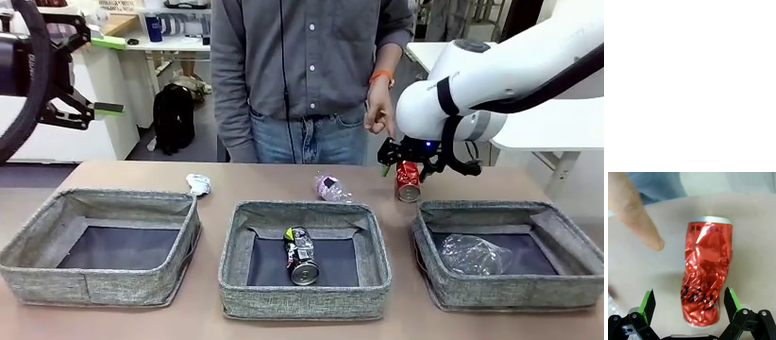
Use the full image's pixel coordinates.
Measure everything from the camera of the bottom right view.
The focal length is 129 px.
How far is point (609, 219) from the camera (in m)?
0.200
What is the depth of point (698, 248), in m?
0.128
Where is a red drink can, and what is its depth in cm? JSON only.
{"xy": [707, 273], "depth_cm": 13.2}
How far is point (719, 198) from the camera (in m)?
0.157
